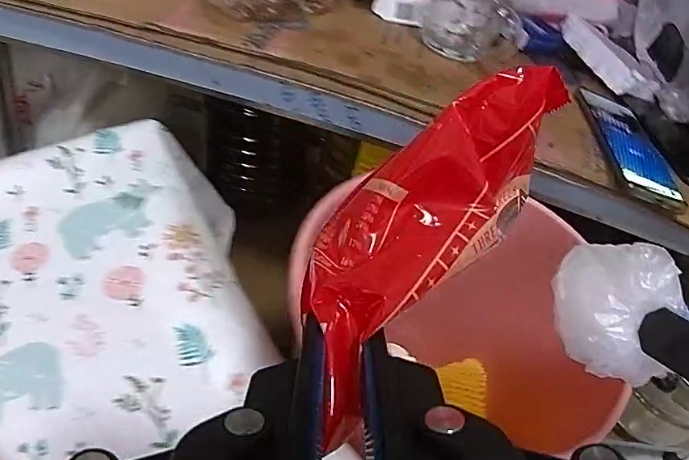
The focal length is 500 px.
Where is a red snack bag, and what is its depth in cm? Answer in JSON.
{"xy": [435, 204], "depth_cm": 12.5}
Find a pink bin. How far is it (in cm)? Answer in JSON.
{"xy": [493, 310], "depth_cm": 39.9}
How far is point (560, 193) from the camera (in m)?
0.385
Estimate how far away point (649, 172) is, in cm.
36.3
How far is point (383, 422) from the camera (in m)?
0.080
